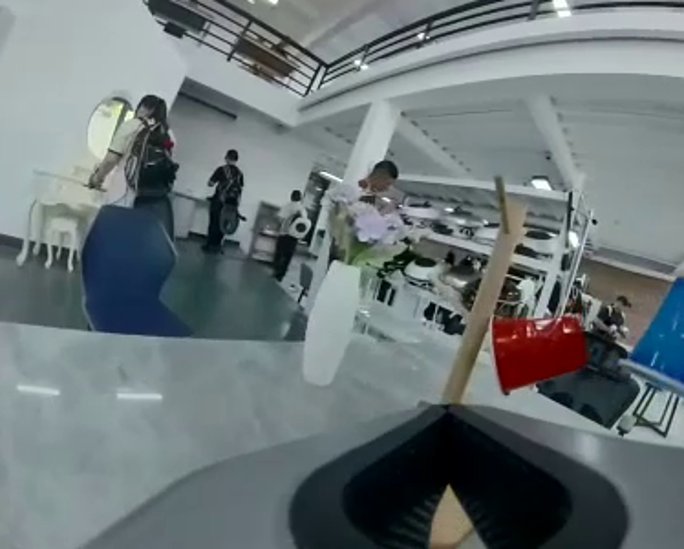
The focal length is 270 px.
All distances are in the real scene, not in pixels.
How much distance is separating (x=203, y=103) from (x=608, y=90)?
17.964 ft

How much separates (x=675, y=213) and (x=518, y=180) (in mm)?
2430

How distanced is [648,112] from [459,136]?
7.632ft

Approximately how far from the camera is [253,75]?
3895mm

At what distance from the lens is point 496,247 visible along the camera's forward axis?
228 mm

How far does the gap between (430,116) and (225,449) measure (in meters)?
3.646

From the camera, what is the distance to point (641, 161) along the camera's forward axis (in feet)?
5.124

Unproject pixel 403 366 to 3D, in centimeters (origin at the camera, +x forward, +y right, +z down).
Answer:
(63.3, 13.7, 22.2)

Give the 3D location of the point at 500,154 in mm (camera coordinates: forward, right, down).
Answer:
(3149, 2052, -1685)

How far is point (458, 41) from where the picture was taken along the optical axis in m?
1.741

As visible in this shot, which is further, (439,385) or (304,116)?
(304,116)

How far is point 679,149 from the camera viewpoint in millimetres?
1076

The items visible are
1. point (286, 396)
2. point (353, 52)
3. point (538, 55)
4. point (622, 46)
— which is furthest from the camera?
point (353, 52)

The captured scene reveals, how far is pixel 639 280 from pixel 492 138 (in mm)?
4357

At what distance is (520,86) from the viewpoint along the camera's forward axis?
1468 millimetres

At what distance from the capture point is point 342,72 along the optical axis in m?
4.170

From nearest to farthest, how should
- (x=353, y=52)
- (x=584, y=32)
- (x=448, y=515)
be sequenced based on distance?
1. (x=448, y=515)
2. (x=584, y=32)
3. (x=353, y=52)

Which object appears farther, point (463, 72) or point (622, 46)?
point (463, 72)

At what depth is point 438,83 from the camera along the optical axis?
1.978 metres

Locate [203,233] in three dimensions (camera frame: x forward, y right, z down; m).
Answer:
(5.091, -2.505, -0.712)

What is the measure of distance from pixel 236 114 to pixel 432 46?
12.599 feet

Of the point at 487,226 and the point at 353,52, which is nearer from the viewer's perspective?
the point at 487,226

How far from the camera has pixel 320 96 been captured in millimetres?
3686
